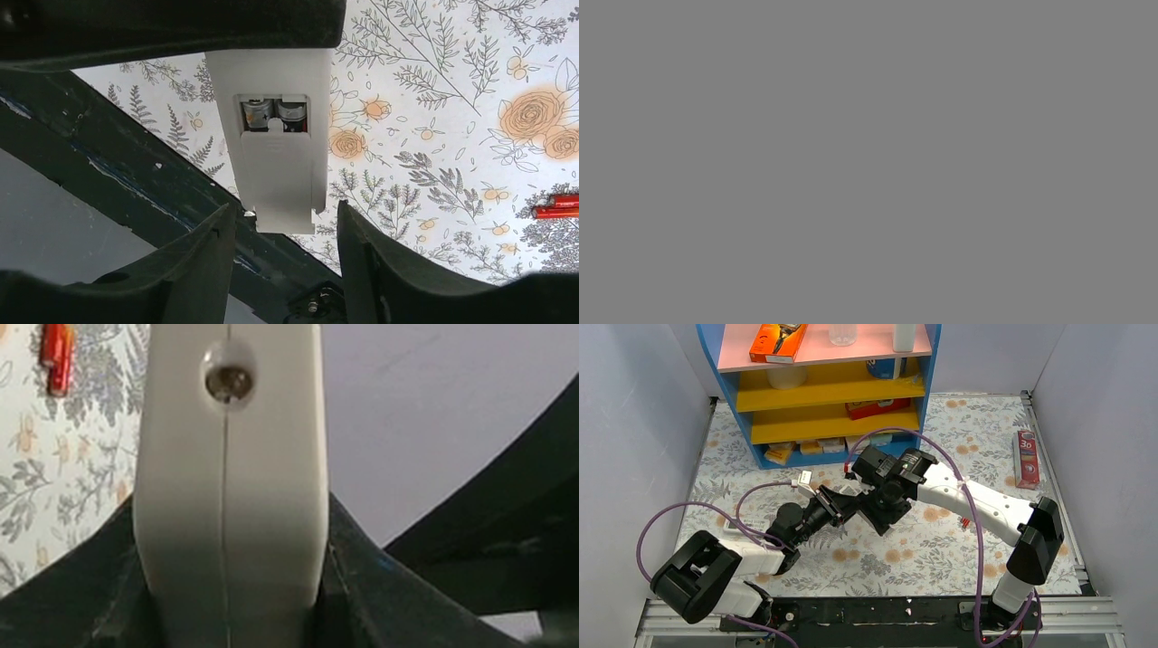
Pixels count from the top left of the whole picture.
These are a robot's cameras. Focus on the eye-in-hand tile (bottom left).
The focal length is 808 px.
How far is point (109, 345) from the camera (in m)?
0.549
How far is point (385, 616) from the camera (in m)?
0.084
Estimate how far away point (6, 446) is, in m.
0.389
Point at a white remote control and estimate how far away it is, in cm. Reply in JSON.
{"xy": [229, 429], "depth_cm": 8.6}
